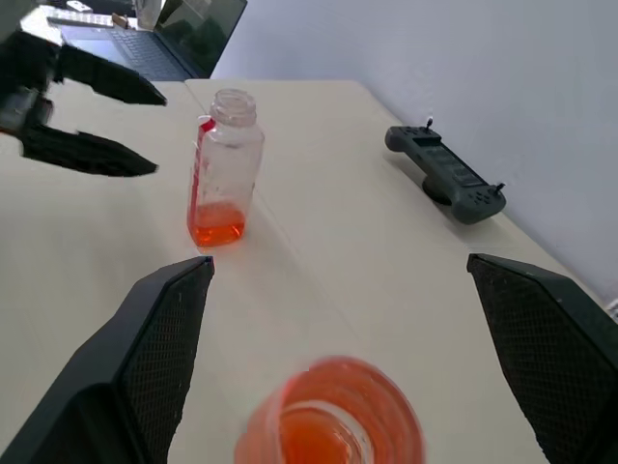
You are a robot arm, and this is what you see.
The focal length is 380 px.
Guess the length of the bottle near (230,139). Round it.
Around 0.16 metres

